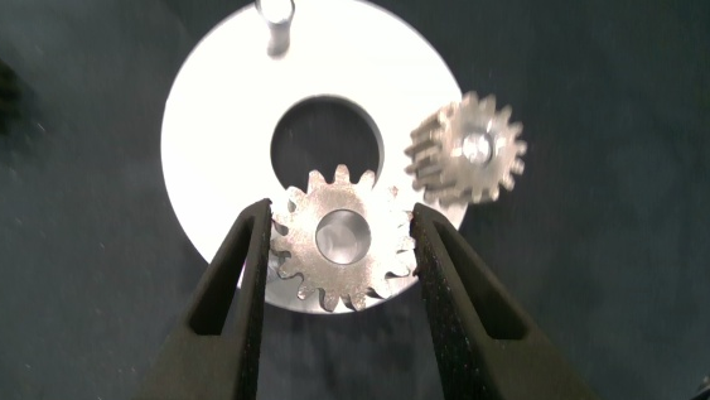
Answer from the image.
open gripper how much for the small silver-white toothed metal gear @ 464,152? Measure in centimetres. Say it as you would aloud.
five centimetres
